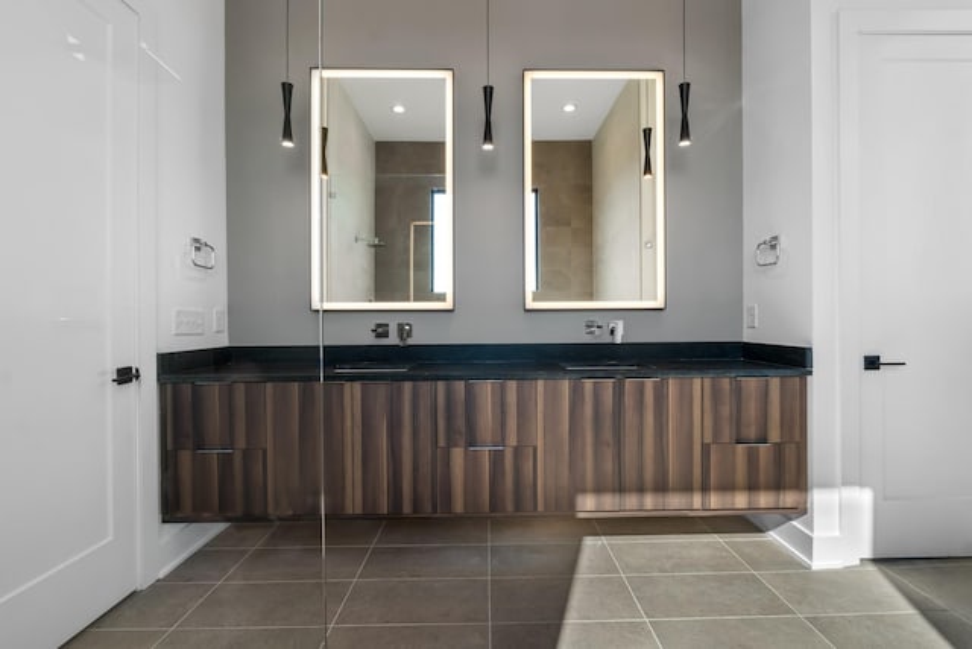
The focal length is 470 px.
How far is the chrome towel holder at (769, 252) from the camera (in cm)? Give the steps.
Endpoints: (770, 235), (769, 266)
True size ≈ 14.4 cm
Size in pixels = √((770 - 769)² + (266 - 235)²) = 31 px
Distance = focal length · true size / size in pixels = 470 · 14.4 / 31 = 218.3 cm
